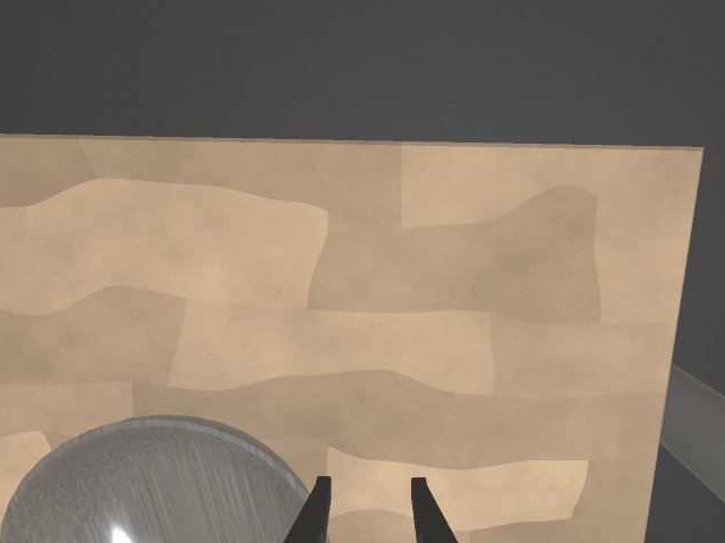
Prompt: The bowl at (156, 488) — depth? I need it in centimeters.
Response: About 27 cm.

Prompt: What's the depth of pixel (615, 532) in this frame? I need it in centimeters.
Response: About 28 cm.

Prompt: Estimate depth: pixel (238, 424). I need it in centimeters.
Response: About 26 cm.

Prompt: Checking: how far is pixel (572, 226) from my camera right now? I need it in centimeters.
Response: About 24 cm.

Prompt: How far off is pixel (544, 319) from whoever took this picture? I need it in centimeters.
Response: About 25 cm.

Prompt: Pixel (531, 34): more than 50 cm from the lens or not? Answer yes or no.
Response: Yes.

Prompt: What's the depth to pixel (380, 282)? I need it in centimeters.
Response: About 25 cm.

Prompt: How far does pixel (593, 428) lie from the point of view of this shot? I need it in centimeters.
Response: About 26 cm.

